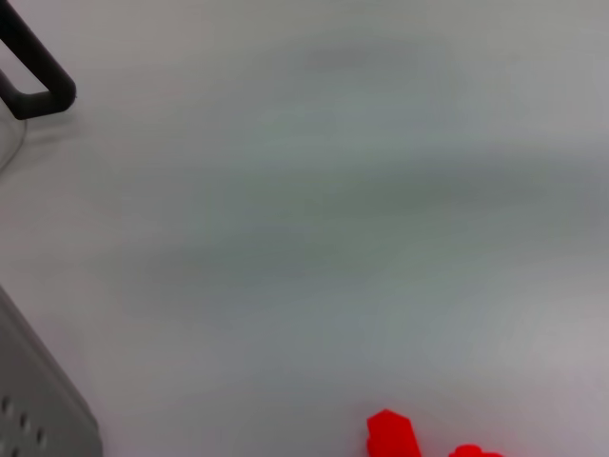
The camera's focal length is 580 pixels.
**Question:** Could you tell me how far apart the red block at <392, 436> and the point at <399, 83> really are (inches)?
**Answer:** 9.1 in

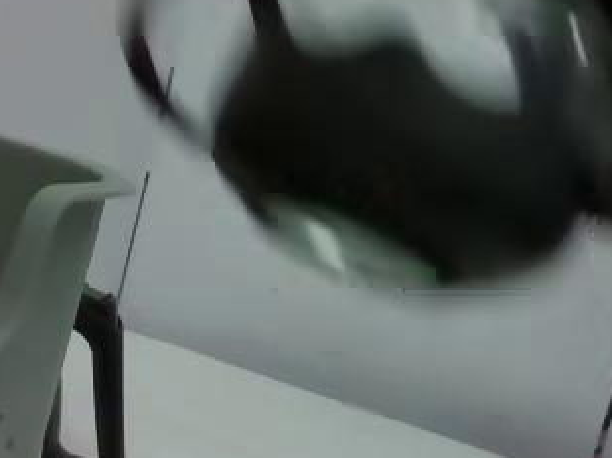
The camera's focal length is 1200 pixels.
**Question:** Could you tell me how far apart the point at <36, 81> and the point at <543, 320> really are (inches)?
**Answer:** 16.1 in

